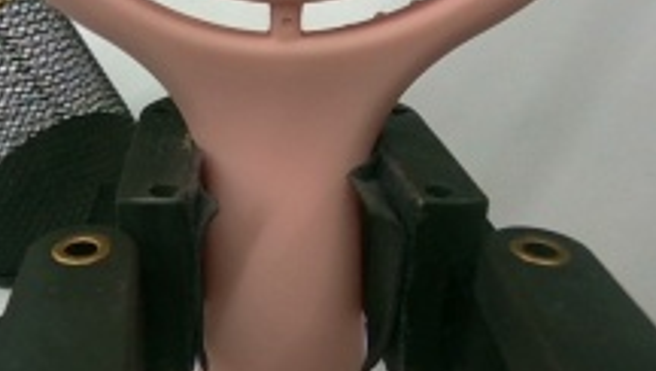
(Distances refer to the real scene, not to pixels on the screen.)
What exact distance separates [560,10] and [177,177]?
7.41 inches

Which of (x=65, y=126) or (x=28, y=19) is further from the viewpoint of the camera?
(x=65, y=126)

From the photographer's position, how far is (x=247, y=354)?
9.0cm

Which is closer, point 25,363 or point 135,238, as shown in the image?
point 25,363

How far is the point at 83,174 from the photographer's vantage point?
20.8 cm

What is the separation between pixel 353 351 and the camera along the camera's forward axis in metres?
0.095

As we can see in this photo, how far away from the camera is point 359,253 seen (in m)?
0.092

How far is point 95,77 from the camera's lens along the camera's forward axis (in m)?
0.208

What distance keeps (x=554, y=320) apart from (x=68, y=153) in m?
0.172

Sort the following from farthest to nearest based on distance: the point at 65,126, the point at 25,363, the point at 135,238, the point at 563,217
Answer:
the point at 65,126
the point at 563,217
the point at 135,238
the point at 25,363

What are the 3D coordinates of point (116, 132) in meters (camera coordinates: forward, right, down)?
(0.219, -0.073, -0.018)

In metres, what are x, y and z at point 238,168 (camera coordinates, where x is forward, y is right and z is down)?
(0.085, -0.012, -0.002)

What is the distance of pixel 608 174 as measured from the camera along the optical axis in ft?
0.595

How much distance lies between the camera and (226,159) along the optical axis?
0.277 ft

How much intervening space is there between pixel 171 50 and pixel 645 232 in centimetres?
13.2

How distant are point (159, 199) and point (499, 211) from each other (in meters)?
0.127

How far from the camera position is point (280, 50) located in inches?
3.14

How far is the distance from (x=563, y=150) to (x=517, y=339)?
0.135 m

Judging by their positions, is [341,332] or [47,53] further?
[47,53]

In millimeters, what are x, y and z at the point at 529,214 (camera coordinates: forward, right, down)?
(179, 51, 7)

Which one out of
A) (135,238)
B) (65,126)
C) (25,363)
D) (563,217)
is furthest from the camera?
(65,126)

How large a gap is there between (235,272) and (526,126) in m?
0.134

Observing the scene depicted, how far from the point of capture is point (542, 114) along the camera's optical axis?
202 mm
